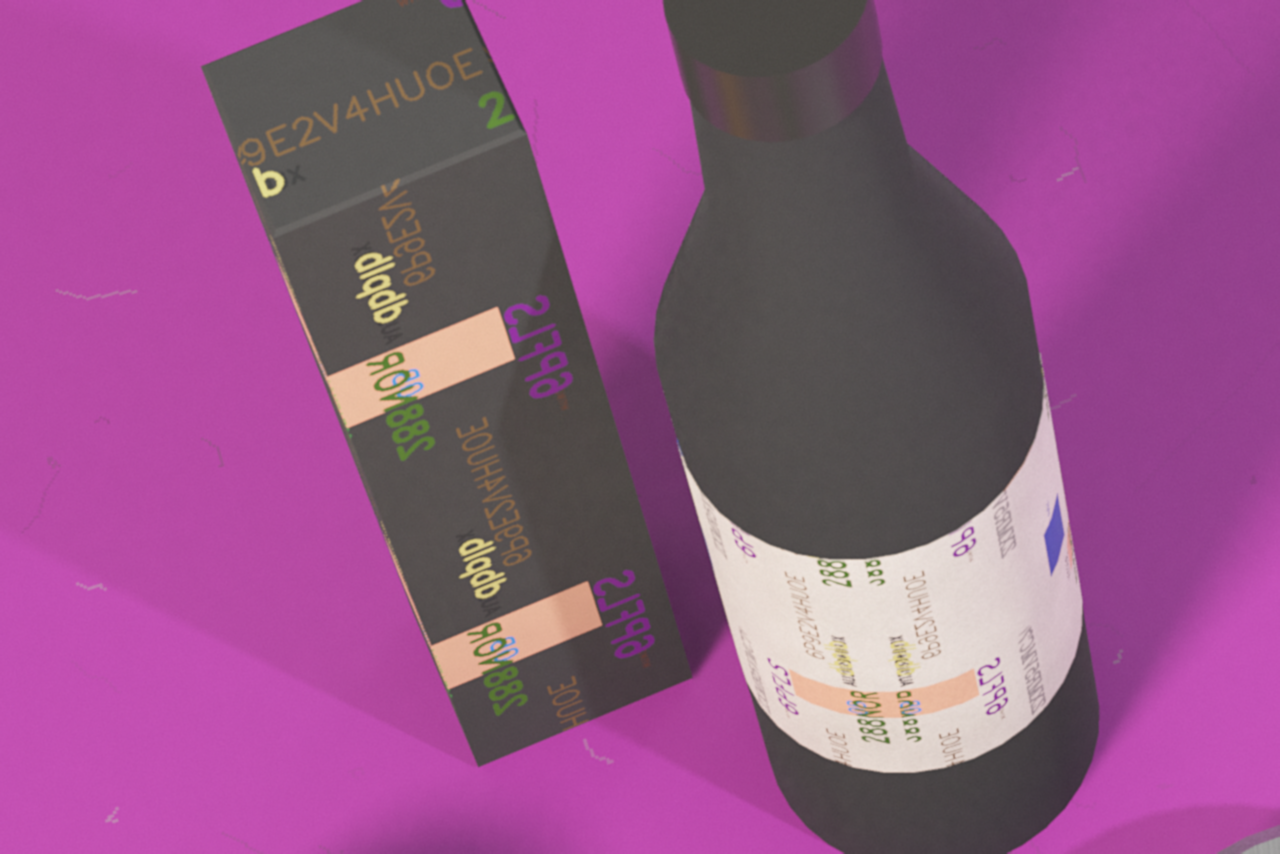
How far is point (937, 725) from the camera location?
3.064 ft

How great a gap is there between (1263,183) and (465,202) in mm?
232

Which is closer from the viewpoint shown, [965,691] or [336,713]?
[965,691]

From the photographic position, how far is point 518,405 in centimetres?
91.4

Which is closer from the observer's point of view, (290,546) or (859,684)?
(859,684)

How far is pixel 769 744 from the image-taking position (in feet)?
3.20

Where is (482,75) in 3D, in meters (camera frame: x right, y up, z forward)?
(-0.024, 0.054, 0.859)

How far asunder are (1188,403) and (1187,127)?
6.0cm

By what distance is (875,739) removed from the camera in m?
0.94

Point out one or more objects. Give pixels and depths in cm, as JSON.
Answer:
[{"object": "bottle", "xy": [869, 448], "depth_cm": 85.9}]

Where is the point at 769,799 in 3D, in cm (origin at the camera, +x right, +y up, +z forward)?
(2.3, -6.6, 99.4)

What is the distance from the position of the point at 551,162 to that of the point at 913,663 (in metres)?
0.19

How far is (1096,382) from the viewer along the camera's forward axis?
1027mm

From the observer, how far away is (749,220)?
828 millimetres

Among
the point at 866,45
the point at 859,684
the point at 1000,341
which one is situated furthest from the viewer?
the point at 859,684

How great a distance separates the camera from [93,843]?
3.313 ft

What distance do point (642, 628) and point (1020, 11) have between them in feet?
0.53

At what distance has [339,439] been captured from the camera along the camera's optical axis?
1045mm
